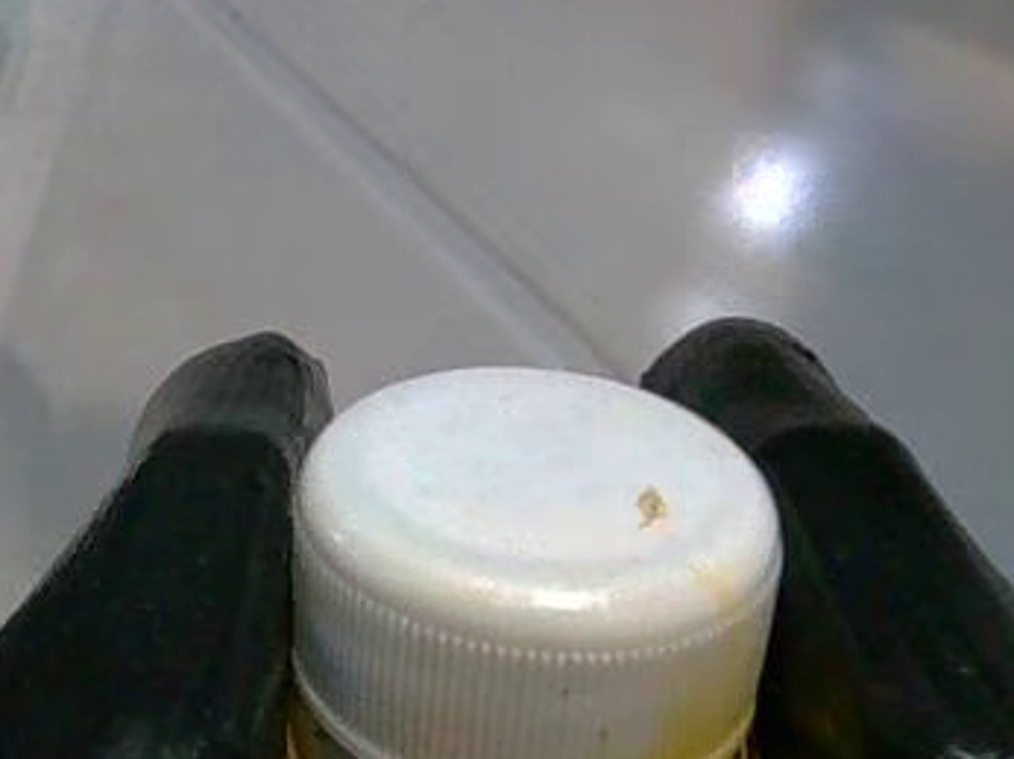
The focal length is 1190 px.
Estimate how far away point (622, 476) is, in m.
0.07
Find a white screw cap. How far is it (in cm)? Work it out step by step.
Pixel: (537, 567)
Opposite edges: (297, 594), (772, 594)
Apparent size = 772 - 297 = 475 px
Physical size ≈ 2.6 cm
Depth = focal length × physical size / apparent size = 1190 × 2.6 / 475 = 6.5 cm
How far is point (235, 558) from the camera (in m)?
0.06
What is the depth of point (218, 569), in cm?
6.3
